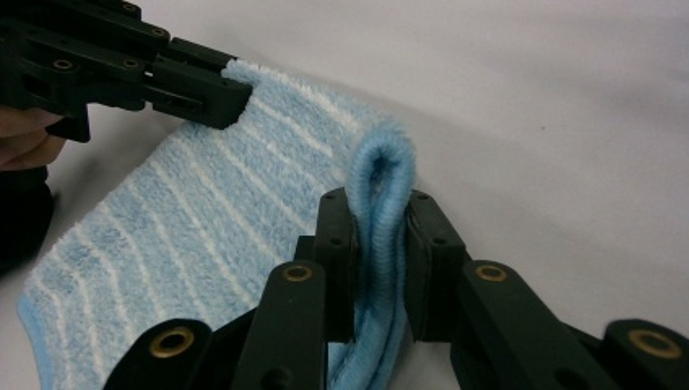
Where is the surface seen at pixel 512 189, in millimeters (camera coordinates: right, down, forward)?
(53, -2, 111)

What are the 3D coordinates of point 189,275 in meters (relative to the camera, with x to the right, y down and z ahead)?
(-0.056, 0.029, 0.127)

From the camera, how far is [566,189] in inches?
4.11

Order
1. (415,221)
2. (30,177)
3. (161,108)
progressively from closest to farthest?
(415,221)
(161,108)
(30,177)

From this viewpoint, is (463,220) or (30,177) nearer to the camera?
(463,220)

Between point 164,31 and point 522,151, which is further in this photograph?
point 164,31

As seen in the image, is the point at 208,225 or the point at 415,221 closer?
the point at 415,221

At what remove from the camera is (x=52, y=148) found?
0.176 meters

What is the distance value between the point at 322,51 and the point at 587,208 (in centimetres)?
13.7

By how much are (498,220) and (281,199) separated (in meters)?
0.071

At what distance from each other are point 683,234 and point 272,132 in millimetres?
133

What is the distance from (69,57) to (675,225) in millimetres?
202

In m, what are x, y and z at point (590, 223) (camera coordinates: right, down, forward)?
(0.069, 0.008, 0.098)

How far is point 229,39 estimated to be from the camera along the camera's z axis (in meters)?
0.223

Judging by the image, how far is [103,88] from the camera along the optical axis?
0.136 m

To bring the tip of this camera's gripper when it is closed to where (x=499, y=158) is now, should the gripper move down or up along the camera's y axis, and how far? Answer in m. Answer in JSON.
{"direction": "up", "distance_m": 0.019}

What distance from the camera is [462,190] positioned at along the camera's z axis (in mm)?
117

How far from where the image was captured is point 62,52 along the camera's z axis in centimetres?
13.1

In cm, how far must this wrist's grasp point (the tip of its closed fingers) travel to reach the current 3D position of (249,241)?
4.4

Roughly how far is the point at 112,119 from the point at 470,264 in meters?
0.263

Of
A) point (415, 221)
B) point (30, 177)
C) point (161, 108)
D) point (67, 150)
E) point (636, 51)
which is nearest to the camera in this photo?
point (415, 221)

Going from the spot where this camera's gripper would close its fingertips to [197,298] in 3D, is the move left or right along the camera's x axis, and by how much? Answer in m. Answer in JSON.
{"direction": "left", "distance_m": 0.058}

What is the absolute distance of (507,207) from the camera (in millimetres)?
109

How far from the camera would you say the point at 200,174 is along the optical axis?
6.18 inches

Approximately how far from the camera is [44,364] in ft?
0.484

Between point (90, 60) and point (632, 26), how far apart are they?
0.193m

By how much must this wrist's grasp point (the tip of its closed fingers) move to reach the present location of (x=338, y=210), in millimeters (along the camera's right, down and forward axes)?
(-10, -3, -24)
